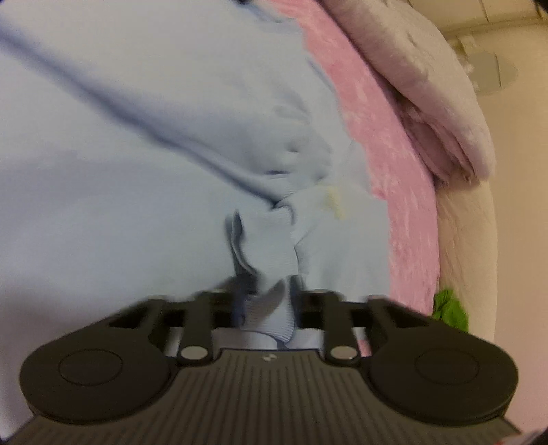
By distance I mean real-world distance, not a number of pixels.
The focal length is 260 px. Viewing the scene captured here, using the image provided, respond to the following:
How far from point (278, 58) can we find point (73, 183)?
0.813 ft

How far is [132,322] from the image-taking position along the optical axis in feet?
0.26

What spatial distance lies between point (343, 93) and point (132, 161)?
33.9 centimetres

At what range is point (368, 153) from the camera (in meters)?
0.39

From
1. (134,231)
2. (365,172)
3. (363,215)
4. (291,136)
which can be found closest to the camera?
(134,231)

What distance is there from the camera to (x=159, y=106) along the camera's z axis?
139 millimetres

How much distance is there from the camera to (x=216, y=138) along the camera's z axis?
171mm

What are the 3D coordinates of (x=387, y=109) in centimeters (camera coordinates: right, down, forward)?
(27.5, -26.1, 52.3)

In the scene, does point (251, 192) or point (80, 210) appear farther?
point (251, 192)

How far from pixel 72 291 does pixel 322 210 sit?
20.8cm

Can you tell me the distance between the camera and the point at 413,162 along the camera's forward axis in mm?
626

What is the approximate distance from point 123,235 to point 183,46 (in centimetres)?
15.5

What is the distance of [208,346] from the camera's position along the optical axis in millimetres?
66

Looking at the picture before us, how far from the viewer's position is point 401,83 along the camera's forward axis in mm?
521

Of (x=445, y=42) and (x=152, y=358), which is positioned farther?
(x=445, y=42)

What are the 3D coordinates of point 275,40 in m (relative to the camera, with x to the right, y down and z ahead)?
(0.005, -0.215, 0.252)

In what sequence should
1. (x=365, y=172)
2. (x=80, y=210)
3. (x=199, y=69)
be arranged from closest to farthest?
1. (x=80, y=210)
2. (x=199, y=69)
3. (x=365, y=172)

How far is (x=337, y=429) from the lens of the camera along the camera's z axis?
0.04 m

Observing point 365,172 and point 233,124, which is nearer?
point 233,124

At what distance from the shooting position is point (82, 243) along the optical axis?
105 mm

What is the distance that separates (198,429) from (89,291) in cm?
10.5

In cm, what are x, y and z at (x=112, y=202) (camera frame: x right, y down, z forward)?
(-8.7, -0.9, 12.0)

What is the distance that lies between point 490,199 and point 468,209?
0.408 feet
